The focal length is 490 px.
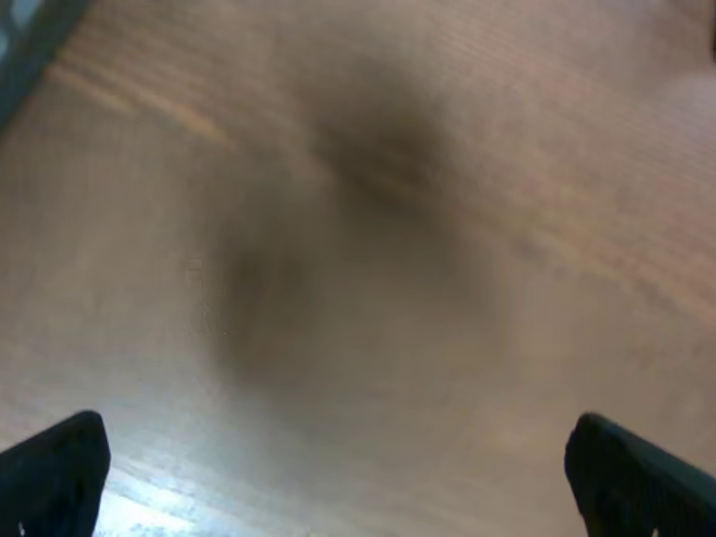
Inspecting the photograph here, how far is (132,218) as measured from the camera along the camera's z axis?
9.61 inches

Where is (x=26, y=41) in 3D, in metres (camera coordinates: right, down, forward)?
(-0.156, -0.107, 0.218)

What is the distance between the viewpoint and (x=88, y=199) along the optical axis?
24.2cm

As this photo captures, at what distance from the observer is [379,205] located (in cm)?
27.5

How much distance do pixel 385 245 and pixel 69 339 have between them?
0.550 ft

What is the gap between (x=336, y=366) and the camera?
25.1cm

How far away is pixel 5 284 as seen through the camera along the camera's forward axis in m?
0.225

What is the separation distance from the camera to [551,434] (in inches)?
10.57

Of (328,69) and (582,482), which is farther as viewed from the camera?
(328,69)

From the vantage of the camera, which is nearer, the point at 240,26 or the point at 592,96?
the point at 240,26

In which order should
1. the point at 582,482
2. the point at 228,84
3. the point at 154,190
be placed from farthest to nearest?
1. the point at 228,84
2. the point at 154,190
3. the point at 582,482

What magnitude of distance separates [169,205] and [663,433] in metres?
0.304

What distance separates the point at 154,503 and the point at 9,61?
0.215 metres

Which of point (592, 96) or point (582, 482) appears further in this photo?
point (592, 96)

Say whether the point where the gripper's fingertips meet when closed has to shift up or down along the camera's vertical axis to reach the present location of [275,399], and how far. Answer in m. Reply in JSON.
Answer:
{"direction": "down", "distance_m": 0.032}

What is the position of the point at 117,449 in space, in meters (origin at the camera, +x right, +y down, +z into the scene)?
(-0.114, 0.085, 0.221)

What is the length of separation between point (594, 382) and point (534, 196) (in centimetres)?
11.3

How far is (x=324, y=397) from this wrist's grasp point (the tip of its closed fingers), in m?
0.156

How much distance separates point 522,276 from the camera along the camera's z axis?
285 mm

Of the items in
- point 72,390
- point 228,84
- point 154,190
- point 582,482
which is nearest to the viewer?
point 582,482

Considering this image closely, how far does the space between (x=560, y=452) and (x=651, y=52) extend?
0.275 meters

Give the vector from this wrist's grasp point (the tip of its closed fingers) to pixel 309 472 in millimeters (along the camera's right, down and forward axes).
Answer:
(-19, 67, 143)

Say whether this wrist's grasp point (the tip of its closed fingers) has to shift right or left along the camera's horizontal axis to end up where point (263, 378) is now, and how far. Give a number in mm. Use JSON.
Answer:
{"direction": "left", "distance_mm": 42}

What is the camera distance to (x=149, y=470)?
0.729 ft

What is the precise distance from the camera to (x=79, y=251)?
0.236 metres

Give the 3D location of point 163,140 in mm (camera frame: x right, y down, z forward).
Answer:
(-105, -69, 256)

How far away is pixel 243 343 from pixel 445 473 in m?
0.124
